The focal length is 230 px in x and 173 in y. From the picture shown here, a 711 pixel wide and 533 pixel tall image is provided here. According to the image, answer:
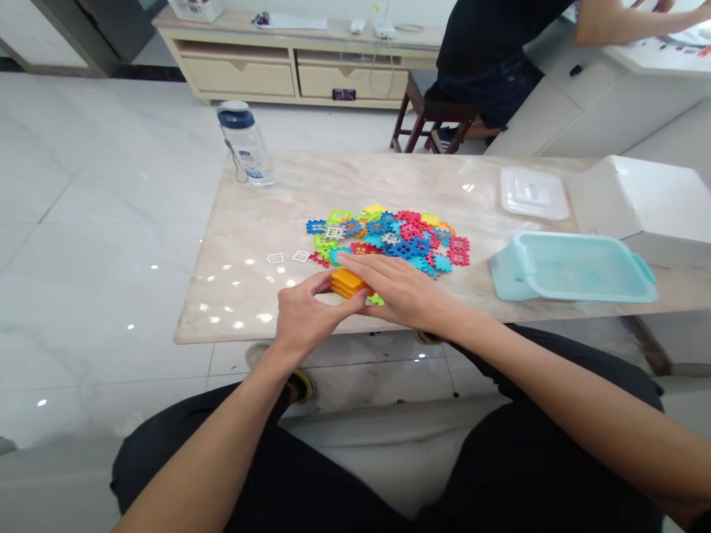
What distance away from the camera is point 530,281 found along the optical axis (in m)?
0.411

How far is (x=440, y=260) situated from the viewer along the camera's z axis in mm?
527

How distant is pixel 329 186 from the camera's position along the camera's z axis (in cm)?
63.4

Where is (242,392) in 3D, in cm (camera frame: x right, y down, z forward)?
(-11.9, 17.7, 25.3)

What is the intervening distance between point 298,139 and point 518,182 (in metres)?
1.325

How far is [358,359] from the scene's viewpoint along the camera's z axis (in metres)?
1.609

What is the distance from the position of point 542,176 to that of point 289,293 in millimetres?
923

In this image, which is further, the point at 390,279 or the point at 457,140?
the point at 457,140

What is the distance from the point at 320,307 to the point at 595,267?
0.594 metres

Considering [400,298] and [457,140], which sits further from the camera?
[457,140]

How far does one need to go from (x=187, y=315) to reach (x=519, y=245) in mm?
657

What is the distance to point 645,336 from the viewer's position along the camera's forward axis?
0.947 metres

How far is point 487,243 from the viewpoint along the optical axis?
58.6 cm

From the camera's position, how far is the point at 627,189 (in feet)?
1.781

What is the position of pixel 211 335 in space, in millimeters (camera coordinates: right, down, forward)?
(-264, 167, 438)

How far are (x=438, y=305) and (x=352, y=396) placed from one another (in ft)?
2.431

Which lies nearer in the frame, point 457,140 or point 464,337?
point 464,337

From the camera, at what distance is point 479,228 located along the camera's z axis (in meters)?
0.605

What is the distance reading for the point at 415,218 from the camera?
579mm

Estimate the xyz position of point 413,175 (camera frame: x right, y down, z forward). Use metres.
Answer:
(0.175, -0.362, 0.693)

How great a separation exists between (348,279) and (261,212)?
1.358 feet
